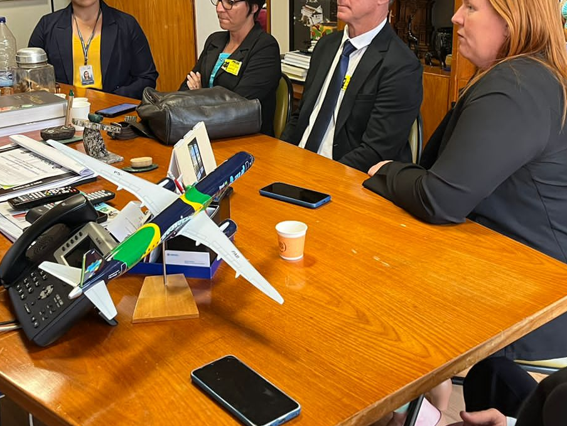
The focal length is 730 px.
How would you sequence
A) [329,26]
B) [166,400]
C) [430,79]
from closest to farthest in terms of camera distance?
[166,400] → [430,79] → [329,26]

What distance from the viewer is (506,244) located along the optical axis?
157cm

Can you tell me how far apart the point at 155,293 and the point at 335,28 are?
3147 mm

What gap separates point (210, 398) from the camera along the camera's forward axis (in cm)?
106

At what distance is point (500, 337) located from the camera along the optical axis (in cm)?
123

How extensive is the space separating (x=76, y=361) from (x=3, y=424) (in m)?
1.22

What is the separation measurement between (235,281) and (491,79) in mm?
775

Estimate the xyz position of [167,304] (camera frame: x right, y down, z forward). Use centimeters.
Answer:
(-20, 16, 128)

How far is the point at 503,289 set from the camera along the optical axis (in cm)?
137

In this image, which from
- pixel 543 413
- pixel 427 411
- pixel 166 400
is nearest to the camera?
pixel 543 413

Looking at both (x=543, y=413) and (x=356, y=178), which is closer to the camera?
(x=543, y=413)

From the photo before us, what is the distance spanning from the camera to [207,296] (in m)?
1.34

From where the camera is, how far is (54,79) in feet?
10.6

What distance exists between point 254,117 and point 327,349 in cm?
129

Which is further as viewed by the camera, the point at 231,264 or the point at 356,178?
the point at 356,178

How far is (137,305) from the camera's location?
4.19ft

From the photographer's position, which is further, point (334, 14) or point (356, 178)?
point (334, 14)

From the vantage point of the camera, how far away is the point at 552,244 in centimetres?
173

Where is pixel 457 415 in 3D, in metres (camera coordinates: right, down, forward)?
(0.52, 0.60, 2.26)

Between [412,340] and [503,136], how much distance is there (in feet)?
2.04

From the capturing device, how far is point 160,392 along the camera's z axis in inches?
42.1

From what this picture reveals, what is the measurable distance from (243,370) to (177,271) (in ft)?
1.11

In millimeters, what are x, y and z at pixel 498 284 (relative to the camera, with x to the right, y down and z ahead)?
(402, 132, 1391)
